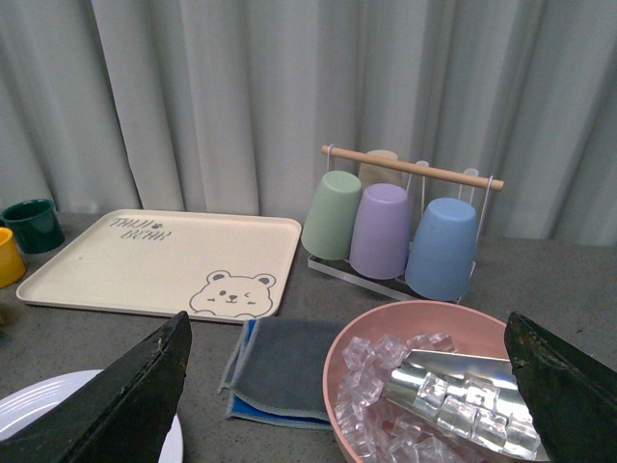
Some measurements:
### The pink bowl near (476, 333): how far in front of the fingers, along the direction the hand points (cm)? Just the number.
20.0

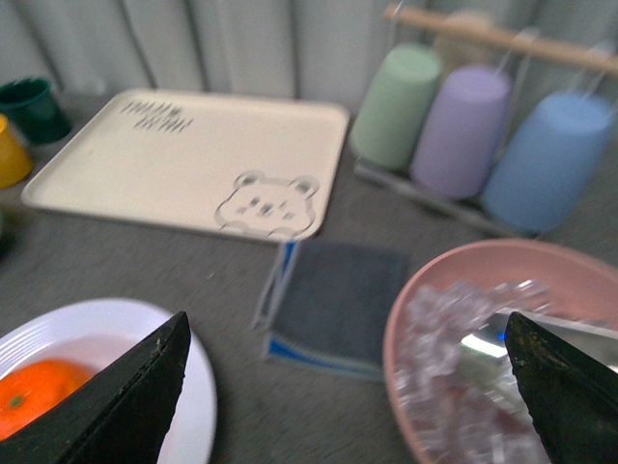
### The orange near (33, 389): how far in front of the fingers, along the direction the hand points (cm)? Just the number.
10.3

